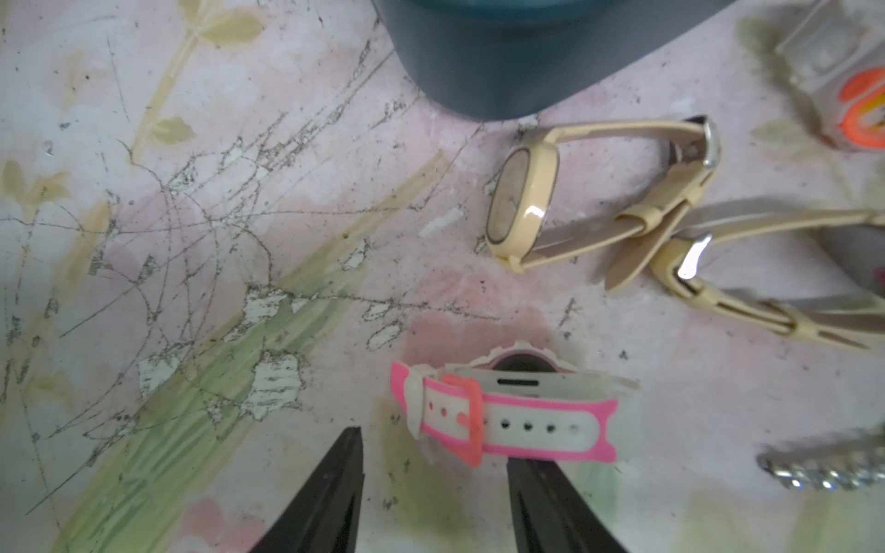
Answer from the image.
Which direction should a lid resting on the pink-and-white plastic-strap watch located at [508, 413] be shifted in the image to cover the beige-strapped watch located at [643, 225] instead, right or left?
A: left
B: right
B
Looking through the camera, which side of the beige-strapped watch located at [643, 225] does the pink-and-white plastic-strap watch located at [508, 413] sit on, left or right?
A: left
B: right
A
